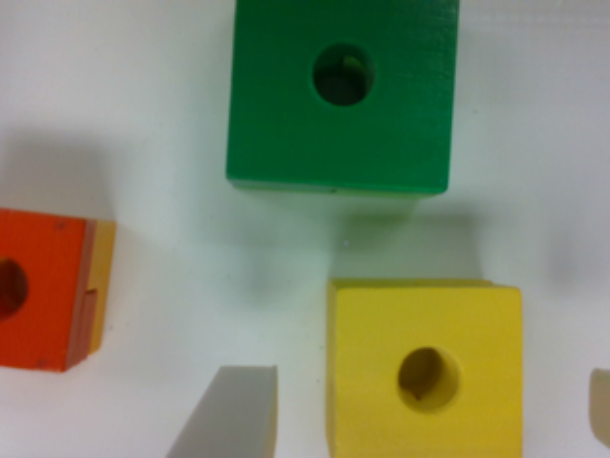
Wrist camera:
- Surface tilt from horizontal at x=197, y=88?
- approx. 0°
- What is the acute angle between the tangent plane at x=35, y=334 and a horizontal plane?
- approx. 2°
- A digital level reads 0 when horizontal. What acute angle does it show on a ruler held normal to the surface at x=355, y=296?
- approx. 86°
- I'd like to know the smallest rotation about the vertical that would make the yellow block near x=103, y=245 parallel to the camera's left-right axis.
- approx. 83°
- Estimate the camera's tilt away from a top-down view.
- approx. 3°
